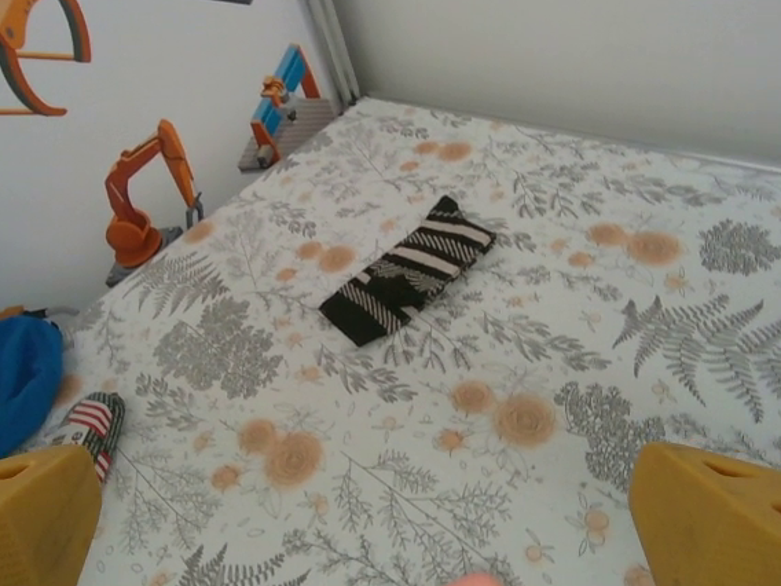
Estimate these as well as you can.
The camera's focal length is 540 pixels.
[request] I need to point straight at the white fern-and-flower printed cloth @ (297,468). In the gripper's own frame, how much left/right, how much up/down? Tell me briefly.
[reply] You'd move 49 millimetres left and 236 millimetres down.
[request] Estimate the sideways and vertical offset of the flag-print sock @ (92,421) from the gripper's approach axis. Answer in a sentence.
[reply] It's 229 millimetres left and 242 millimetres down in the gripper's frame.
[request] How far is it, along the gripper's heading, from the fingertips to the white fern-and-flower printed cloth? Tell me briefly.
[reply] Around 230 millimetres forward.
